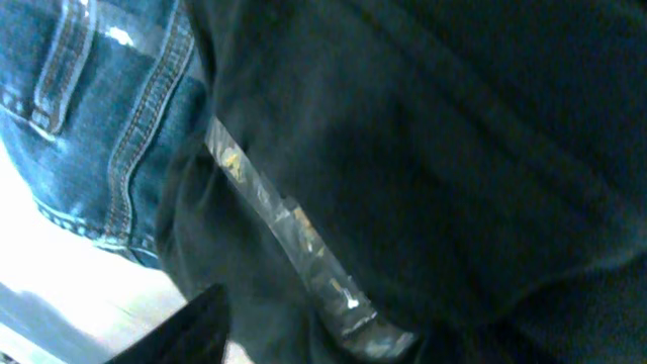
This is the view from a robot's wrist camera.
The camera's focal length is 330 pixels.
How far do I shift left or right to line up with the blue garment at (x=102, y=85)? 92 millimeters left, roughly.
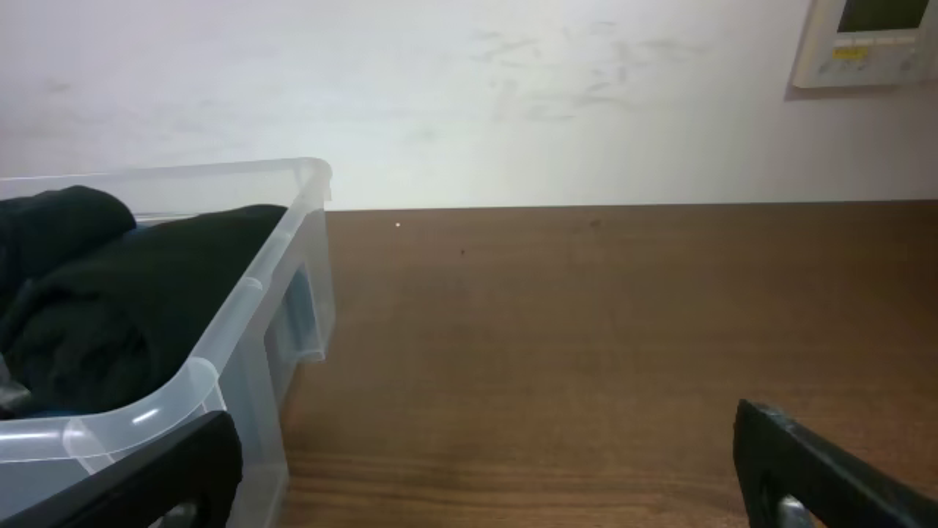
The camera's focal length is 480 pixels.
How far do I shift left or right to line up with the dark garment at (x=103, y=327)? 149 millimeters left, roughly.
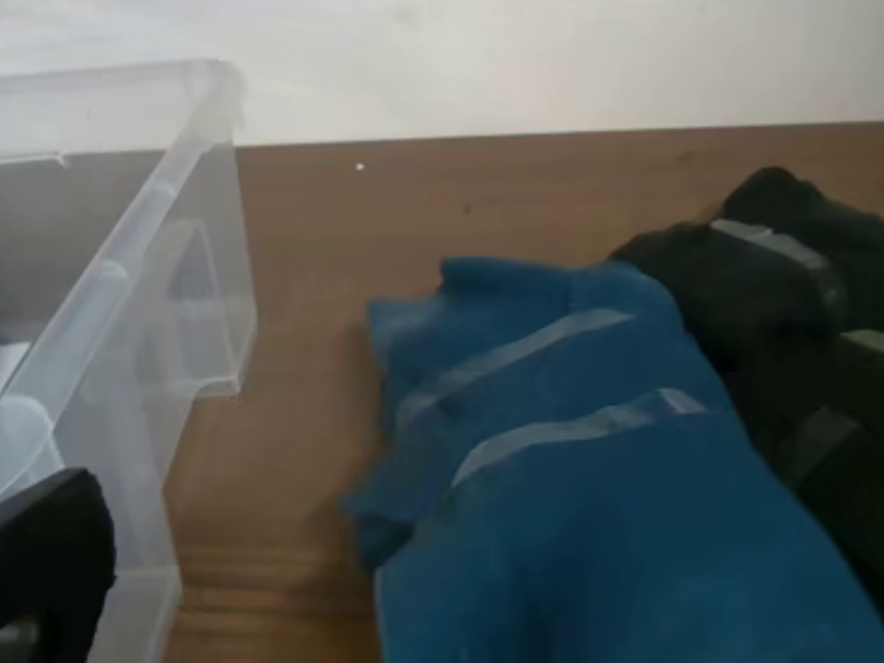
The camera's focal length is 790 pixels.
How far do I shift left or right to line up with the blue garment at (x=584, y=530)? 25 millimeters right, roughly.
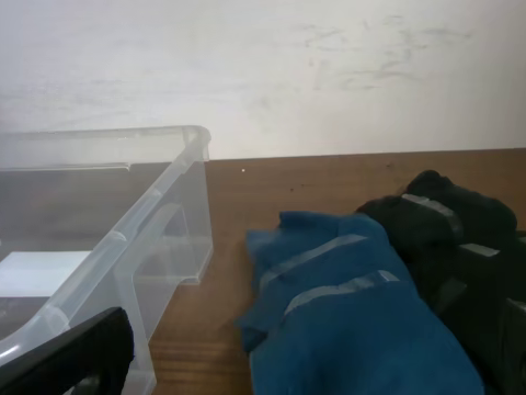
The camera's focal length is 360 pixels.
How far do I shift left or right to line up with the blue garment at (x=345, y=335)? 25 millimeters right, roughly.
